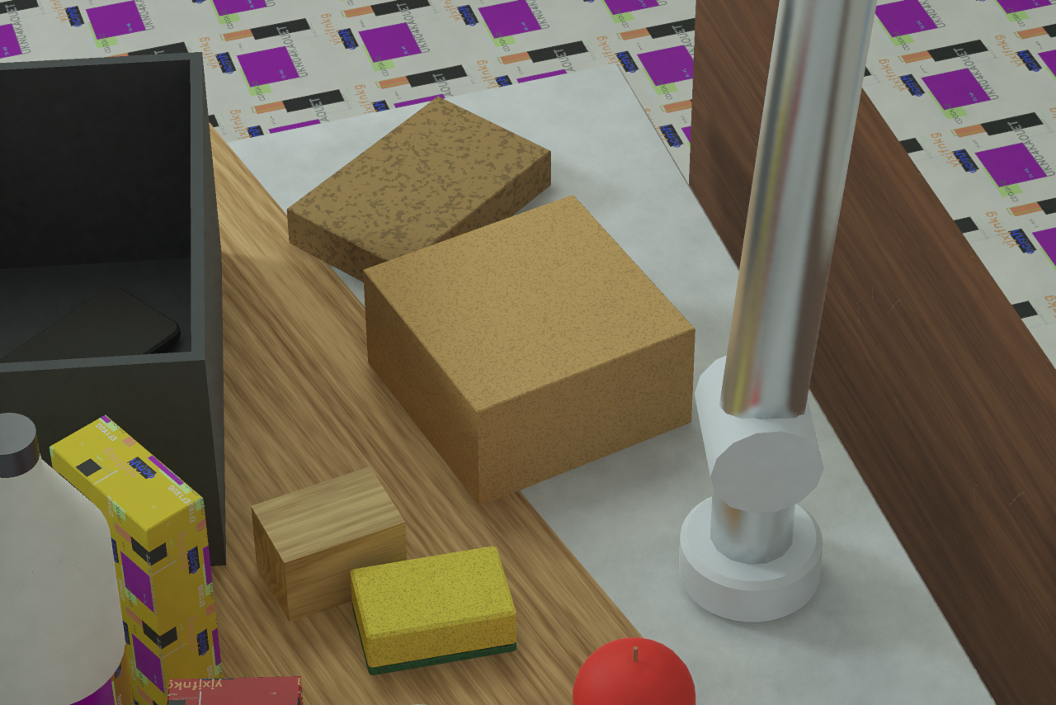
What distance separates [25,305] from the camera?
6.624ft

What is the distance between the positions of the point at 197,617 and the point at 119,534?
7.4 cm

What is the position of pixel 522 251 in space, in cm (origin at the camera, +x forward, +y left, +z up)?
(193.6, 0.3, 6.5)

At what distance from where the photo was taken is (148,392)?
5.713ft

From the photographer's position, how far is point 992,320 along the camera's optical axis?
1.815 m

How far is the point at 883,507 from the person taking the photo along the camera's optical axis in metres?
2.069

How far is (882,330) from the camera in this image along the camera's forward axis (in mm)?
1995

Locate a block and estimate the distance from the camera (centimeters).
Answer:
(325,540), 178.6 centimeters

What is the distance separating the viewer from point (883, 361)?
200.5cm

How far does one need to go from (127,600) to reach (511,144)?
544mm

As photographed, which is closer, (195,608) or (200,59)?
(195,608)

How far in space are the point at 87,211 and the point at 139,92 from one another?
10.7cm

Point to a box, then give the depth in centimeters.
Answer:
[529,347], 186.7 centimeters

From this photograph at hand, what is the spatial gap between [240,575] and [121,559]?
17.6 cm

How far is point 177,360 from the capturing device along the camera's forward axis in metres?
1.728

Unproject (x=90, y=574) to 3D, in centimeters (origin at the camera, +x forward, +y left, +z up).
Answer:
(151.2, 22.1, -11.2)

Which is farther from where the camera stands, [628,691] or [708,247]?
[708,247]

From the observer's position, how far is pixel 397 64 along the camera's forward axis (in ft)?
11.891

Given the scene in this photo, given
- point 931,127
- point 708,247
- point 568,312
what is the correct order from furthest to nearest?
point 931,127 → point 708,247 → point 568,312
